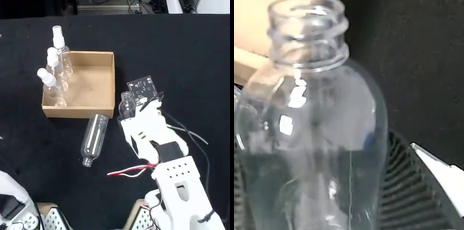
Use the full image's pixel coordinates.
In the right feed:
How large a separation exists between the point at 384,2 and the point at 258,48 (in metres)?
0.085

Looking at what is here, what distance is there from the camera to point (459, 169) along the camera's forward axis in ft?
0.660

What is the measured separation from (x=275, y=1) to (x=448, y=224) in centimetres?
17.2

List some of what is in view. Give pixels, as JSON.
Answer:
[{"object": "open bottle", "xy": [312, 127]}]

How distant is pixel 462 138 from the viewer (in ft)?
0.678

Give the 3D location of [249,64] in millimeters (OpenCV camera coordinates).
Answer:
(-46, -23, 158)

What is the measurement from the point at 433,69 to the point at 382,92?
35mm

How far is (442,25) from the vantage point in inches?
8.66

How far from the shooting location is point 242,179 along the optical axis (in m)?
0.107

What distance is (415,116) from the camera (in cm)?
20.7

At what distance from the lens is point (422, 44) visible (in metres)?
0.217

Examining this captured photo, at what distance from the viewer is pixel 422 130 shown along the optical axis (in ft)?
0.676

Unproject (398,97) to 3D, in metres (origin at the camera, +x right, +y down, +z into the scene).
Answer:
(0.030, -0.010, 0.209)

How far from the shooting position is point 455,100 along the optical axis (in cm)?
21.1

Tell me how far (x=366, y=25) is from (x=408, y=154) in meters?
0.124
